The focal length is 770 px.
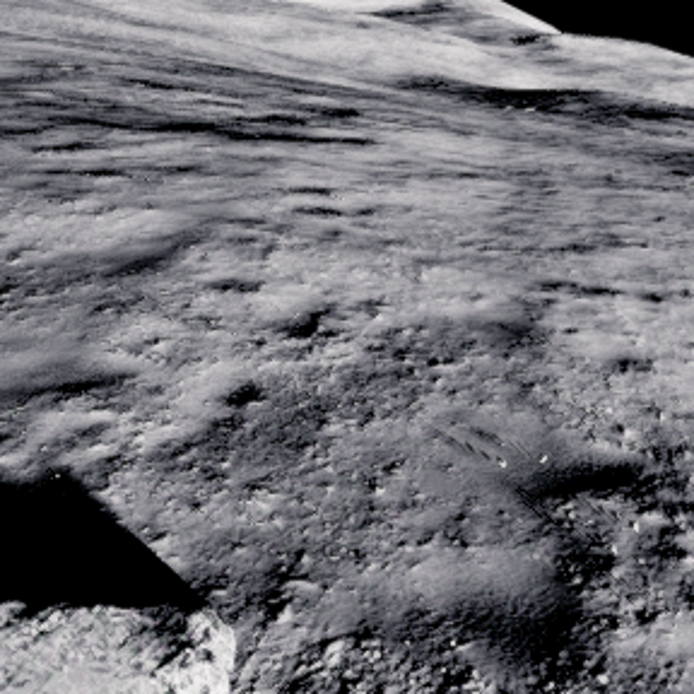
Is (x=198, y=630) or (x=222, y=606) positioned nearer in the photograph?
(x=198, y=630)

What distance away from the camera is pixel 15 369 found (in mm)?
6491

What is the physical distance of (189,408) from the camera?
628 cm

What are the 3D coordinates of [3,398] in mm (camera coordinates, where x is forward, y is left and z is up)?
(6104, 2748, -386)

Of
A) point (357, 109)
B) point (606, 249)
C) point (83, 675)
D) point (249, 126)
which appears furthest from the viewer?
point (357, 109)

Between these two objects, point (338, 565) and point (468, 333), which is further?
point (468, 333)

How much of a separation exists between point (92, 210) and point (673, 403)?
23.2ft

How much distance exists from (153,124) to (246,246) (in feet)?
22.5

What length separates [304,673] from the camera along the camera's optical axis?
418 cm

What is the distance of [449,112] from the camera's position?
28004 mm

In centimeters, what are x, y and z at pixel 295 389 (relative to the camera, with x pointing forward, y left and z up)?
(675, 47, -33)

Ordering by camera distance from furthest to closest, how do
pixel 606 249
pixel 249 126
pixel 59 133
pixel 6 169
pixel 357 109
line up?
1. pixel 357 109
2. pixel 249 126
3. pixel 59 133
4. pixel 606 249
5. pixel 6 169

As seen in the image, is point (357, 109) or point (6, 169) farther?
point (357, 109)

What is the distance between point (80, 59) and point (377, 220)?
1383 centimetres

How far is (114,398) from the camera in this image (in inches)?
245

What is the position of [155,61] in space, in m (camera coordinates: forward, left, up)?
(23.64, 6.16, 9.19)

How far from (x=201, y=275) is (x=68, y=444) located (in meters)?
3.06

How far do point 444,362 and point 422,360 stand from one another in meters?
0.21

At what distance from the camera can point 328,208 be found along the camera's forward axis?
439 inches

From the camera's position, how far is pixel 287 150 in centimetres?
1424

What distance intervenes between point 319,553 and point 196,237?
528 cm

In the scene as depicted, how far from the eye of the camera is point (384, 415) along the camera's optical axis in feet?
21.3

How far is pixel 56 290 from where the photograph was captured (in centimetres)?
789
